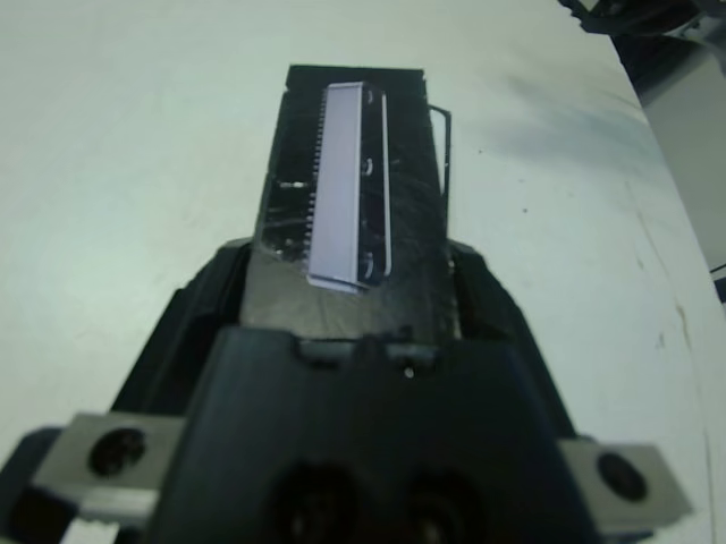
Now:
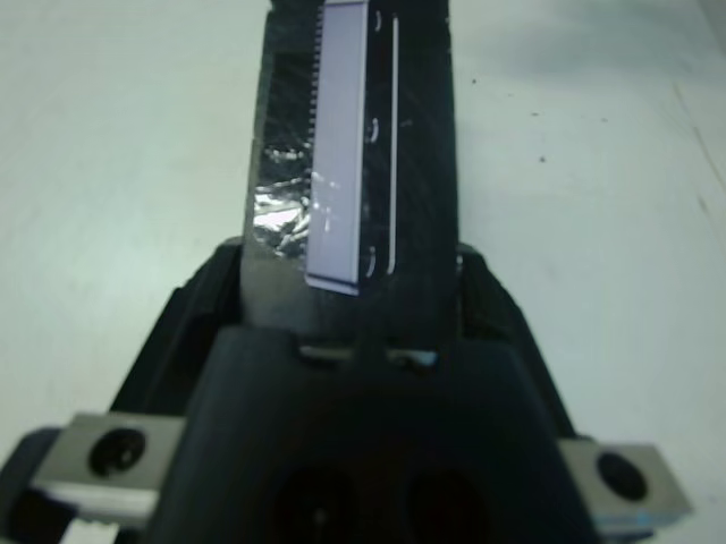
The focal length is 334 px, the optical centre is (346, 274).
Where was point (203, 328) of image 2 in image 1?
on the gripper
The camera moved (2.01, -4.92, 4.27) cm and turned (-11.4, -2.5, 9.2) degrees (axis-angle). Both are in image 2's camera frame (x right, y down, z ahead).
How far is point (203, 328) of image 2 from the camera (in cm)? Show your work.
In image 1: it moves with the camera, so can't triangulate
Depth by eye ≈ 7.7 cm
